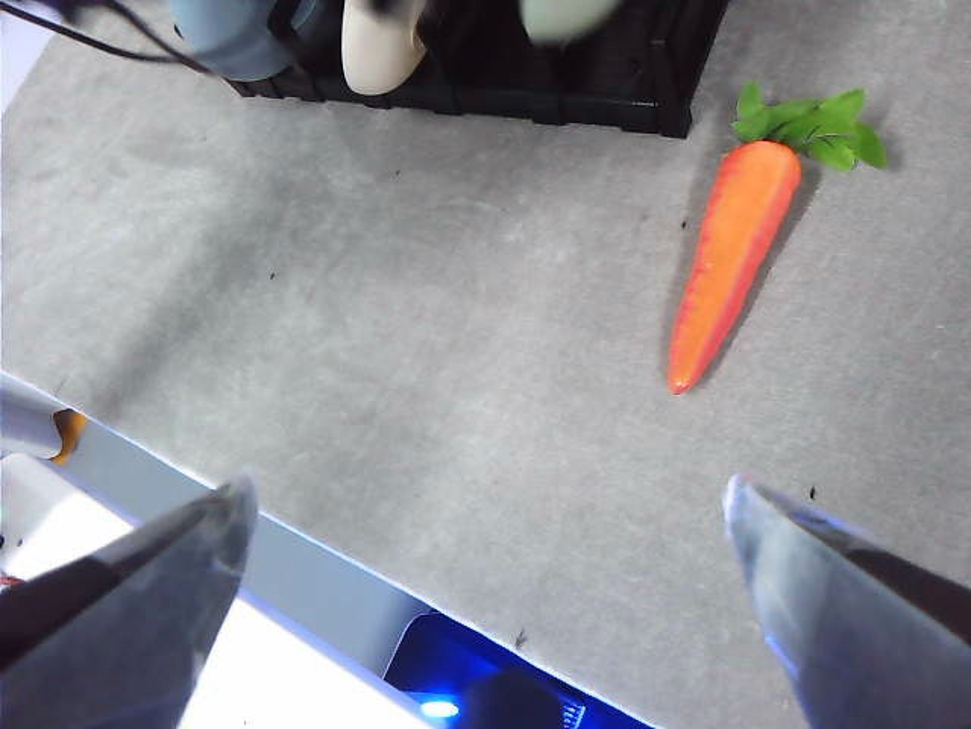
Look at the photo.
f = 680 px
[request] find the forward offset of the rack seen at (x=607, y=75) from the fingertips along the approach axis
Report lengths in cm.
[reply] 37.0 cm
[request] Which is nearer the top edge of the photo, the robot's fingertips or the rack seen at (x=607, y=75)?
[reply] the rack seen at (x=607, y=75)
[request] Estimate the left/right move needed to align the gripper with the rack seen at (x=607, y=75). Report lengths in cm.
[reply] 7.3 cm to the right
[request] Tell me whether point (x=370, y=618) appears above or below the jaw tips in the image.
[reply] below
